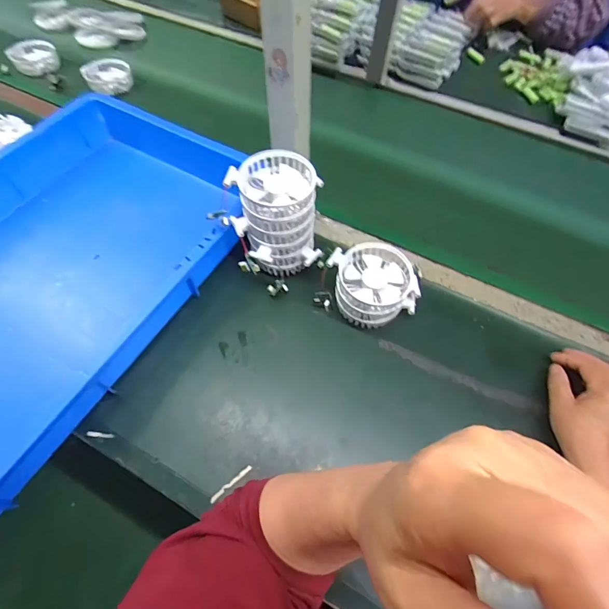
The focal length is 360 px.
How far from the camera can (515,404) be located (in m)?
0.44

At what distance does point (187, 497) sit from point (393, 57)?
861mm

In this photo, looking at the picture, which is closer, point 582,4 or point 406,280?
point 406,280

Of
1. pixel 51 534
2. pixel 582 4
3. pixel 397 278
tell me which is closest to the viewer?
pixel 397 278

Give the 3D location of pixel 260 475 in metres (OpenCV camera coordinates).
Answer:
(-0.049, 0.190, 0.404)

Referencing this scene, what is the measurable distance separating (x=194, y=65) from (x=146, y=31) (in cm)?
20.5

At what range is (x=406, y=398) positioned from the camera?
1.490ft

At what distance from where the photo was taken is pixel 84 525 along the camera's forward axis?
0.96 m

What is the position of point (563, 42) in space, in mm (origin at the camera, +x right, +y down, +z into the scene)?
(565, -571, 796)

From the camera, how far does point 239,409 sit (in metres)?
0.44

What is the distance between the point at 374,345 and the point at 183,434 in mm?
259

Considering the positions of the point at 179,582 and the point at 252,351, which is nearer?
the point at 179,582

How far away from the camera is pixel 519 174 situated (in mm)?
656

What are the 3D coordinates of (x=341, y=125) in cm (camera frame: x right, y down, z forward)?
(8.6, -42.0, 85.5)

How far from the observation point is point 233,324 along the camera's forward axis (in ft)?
1.63

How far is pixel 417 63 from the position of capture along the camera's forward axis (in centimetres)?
74.0

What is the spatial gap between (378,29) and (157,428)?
2.536 ft

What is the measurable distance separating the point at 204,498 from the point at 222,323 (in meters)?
0.21

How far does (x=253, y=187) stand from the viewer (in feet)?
1.42

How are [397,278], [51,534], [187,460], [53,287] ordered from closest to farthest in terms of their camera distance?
1. [187,460]
2. [397,278]
3. [53,287]
4. [51,534]

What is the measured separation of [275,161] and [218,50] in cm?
56.6

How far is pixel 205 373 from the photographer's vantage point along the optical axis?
1.514 feet

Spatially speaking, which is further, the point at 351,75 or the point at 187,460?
the point at 351,75
